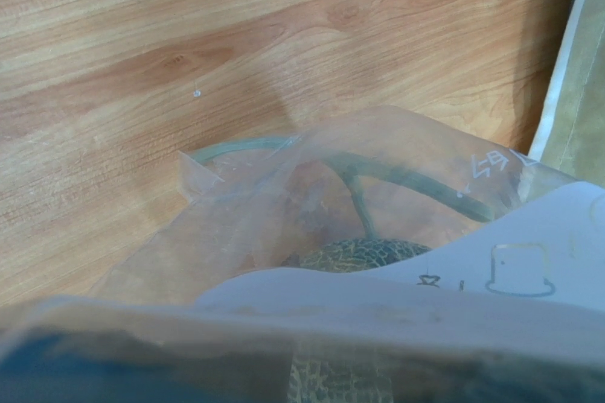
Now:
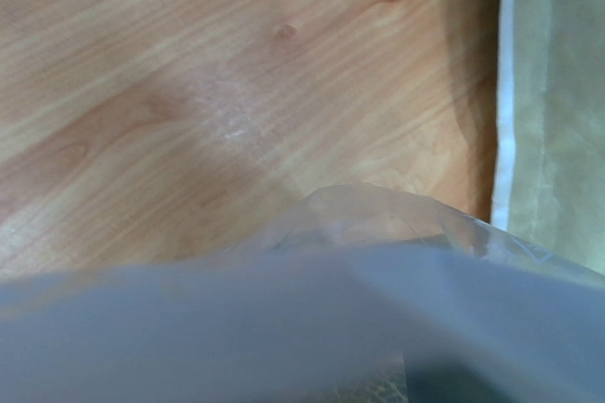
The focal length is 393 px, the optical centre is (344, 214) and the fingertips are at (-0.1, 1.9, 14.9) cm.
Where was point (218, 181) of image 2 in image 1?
[351, 82]
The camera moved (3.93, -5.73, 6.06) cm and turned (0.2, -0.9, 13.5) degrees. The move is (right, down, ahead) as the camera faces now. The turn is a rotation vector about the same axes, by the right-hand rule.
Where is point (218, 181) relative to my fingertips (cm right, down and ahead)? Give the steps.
In image 1: (351, 82)
Lens distortion: small
With the camera's turn undone = (351, 82) rotated by (-0.2, 0.9, -13.5) degrees = (326, 85)
Parallax in x = 326 − 218 = 108 px
Pixels from centre = 326 − 344 = -18 px
Depth = (focal length × move right − pixels from centre × move ahead) / parallax = (393 × 3.93 − (-18) × 6.06) / 108 = (1544.49 − (-109.08)) / 108 = 1653.57 / 108 = 15.3 cm
Right of the camera = (x − centre x) × depth / focal length = (218 − 344) × 15.3 / 393 = -4.9 cm
Down from the camera = (y − centre y) × depth / focal length = (181 − 214) × 15.3 / 393 = -1.3 cm
From the fingertips = (right, down, depth) − fingertips = (-4.9, -1.3, 15.3) − (-0.1, 1.9, 14.9) = (-4.8, -3.2, 0.4) cm
Between the fingers? no
